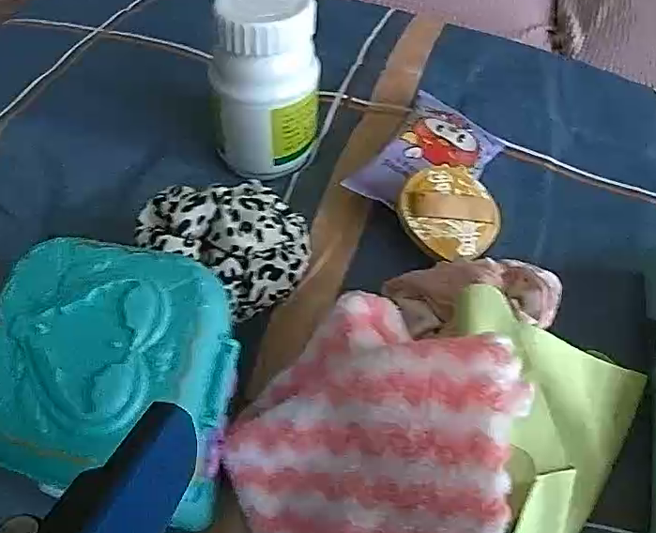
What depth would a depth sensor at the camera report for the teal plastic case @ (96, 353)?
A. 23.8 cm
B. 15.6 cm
B.
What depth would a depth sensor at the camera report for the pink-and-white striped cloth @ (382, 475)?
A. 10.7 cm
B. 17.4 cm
B.
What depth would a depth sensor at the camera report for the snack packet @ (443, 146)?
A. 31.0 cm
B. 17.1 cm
A.
